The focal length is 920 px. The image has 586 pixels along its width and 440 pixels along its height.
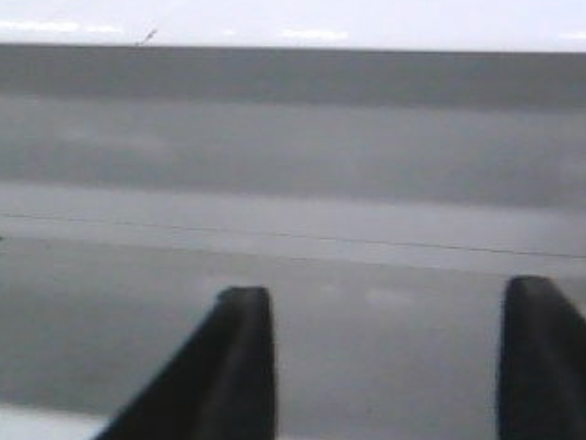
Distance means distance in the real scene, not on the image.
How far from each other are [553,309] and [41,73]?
2.207 feet

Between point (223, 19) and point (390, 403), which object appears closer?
point (223, 19)

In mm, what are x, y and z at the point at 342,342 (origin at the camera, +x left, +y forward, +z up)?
(-33, 609, -79)

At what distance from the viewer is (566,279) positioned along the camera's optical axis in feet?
2.104

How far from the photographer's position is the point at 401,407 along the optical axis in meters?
0.541

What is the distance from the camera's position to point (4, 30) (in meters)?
0.287

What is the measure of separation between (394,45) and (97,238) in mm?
569

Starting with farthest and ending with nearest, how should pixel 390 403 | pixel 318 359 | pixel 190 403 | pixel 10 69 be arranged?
pixel 10 69, pixel 318 359, pixel 390 403, pixel 190 403

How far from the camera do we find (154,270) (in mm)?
732

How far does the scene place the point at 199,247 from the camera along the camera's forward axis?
0.745 m

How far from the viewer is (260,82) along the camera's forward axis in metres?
0.661

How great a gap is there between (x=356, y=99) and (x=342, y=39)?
394mm

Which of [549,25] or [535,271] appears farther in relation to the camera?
[535,271]

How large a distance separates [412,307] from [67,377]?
8.98 inches

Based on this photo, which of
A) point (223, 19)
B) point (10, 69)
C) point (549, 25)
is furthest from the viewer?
point (10, 69)

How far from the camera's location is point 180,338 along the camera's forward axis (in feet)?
2.098

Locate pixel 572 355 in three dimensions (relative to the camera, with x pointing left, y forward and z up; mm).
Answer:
(-29, 96, -14)

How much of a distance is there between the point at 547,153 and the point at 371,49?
392 mm

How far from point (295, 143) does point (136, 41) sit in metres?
0.405

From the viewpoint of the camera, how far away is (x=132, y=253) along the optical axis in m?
0.761

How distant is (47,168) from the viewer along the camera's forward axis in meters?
0.768

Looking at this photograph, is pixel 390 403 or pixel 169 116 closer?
pixel 390 403

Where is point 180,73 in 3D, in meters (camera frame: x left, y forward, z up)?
(0.083, 0.682, 0.108)
